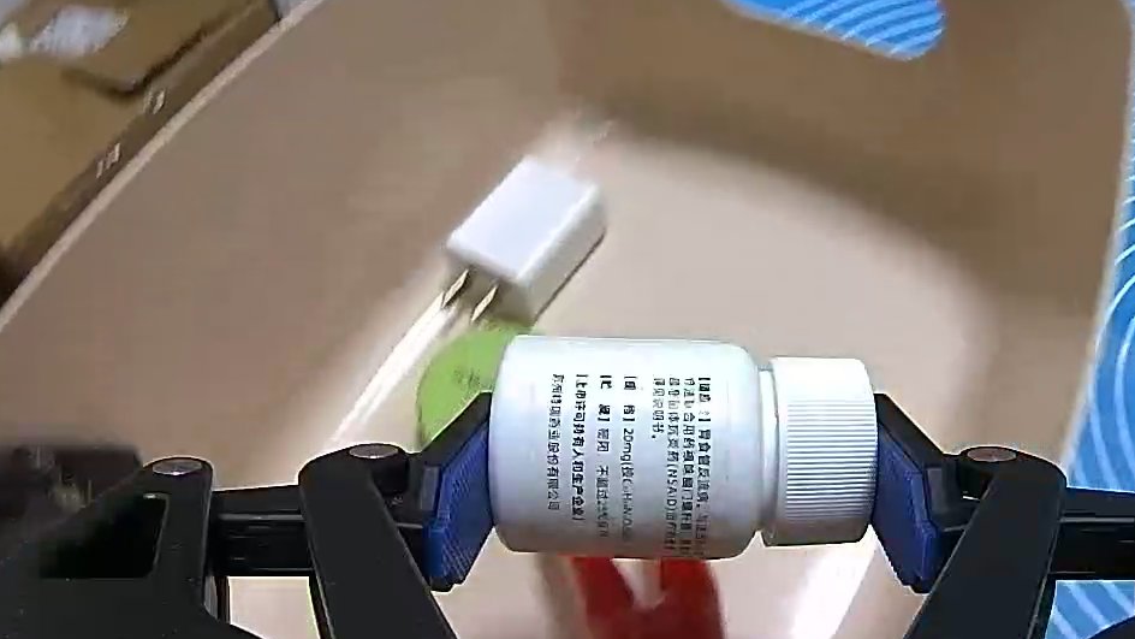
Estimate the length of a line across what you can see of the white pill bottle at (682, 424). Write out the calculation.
True span ≈ 3.0 cm
Endpoints: (678, 556), (686, 341)
Apparent span = √((686 - 678)² + (556 - 341)²) = 215 px
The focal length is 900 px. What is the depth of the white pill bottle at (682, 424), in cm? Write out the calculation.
Distance from the camera = focal length × true span / apparent span = 900 × 3.0 / 215 = 12.6 cm
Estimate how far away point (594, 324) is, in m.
0.294
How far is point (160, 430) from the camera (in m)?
0.203
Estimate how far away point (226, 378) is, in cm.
22.4
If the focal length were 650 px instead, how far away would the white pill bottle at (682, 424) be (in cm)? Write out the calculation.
Distance from the camera = focal length × true span / apparent span = 650 × 3.0 / 215 = 9.1 cm
